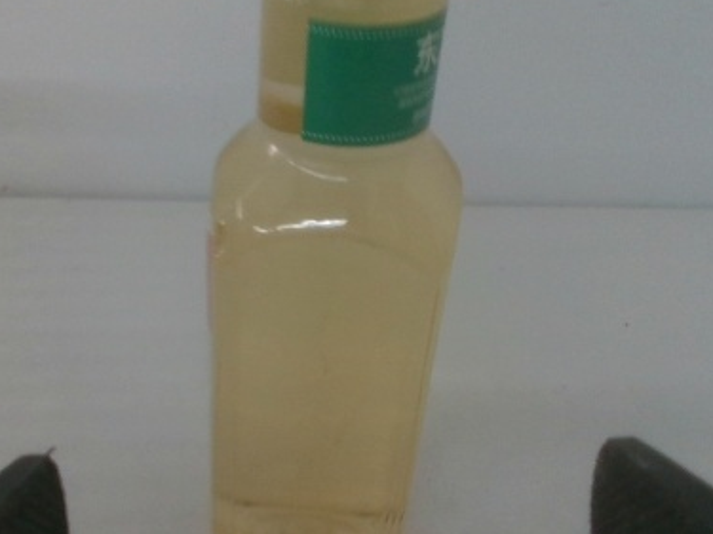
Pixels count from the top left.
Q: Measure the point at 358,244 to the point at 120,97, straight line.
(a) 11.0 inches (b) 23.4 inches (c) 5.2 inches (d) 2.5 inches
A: a
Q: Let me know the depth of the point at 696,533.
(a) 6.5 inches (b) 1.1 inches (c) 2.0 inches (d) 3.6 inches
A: d
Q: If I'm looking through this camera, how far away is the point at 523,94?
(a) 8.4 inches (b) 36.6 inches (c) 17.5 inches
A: c
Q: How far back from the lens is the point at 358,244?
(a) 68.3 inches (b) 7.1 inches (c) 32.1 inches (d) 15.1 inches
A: b
